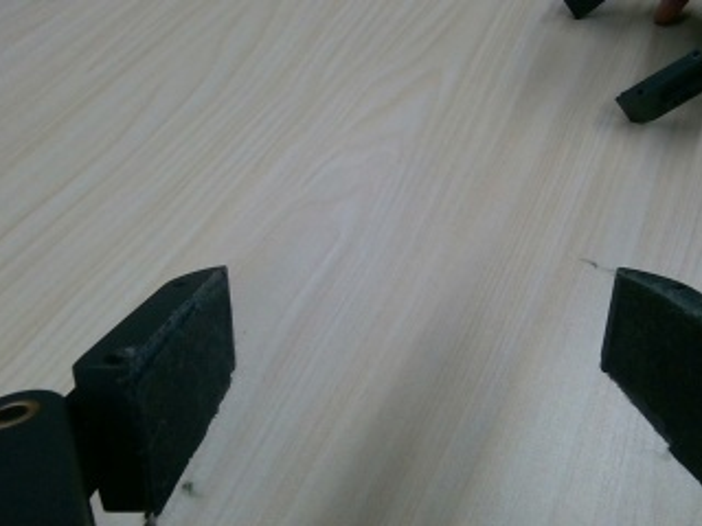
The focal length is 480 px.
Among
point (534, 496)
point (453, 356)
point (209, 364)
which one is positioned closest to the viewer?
point (209, 364)

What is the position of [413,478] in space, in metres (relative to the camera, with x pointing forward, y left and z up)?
(0.170, -0.023, -0.078)

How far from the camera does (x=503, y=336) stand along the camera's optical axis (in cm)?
19.5

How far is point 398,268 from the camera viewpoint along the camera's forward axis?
213mm

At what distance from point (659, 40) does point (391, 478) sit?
30.0cm

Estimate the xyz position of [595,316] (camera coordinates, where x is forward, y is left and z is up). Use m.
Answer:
(0.196, -0.104, -0.023)

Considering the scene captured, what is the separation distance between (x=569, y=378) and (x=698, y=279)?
0.263ft

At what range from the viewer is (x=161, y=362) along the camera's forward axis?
7.1 centimetres

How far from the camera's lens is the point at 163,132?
0.26 meters

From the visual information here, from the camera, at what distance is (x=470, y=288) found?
8.12 inches

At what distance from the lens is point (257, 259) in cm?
21.9

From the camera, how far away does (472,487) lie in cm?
16.7

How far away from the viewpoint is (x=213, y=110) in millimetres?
269

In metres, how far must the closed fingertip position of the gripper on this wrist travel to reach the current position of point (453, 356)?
0.09

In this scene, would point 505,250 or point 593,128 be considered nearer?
point 505,250

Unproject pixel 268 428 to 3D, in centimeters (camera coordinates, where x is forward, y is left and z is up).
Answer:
(18.1, 3.1, -6.3)

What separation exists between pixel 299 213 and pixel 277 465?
0.11 meters

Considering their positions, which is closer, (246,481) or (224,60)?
(246,481)

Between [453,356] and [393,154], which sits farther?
[393,154]

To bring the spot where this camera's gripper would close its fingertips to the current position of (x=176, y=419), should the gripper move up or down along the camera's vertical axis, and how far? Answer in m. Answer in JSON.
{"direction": "down", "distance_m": 0.017}

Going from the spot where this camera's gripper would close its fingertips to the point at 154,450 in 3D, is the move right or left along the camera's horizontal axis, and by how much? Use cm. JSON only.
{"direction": "left", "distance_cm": 4.4}

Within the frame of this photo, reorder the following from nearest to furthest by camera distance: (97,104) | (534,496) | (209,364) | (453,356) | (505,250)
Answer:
1. (209,364)
2. (534,496)
3. (453,356)
4. (505,250)
5. (97,104)

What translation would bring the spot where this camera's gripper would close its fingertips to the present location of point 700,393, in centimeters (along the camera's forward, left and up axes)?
(-4.2, -3.9, -1.3)

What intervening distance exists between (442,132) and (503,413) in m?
0.15

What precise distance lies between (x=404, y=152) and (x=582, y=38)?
149mm

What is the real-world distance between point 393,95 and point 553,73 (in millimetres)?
97

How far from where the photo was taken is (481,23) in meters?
0.30
